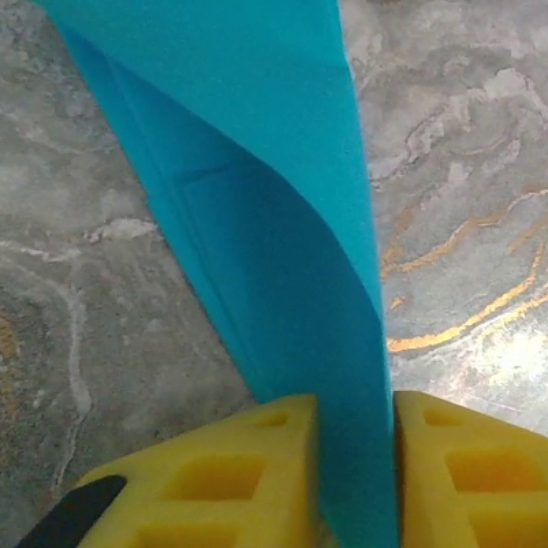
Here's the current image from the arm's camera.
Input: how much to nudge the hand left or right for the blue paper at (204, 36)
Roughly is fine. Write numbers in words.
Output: left by twenty-seven millimetres
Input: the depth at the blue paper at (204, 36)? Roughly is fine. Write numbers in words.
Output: ninety-five millimetres
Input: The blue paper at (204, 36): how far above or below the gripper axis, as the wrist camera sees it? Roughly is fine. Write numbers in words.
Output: up by sixty millimetres
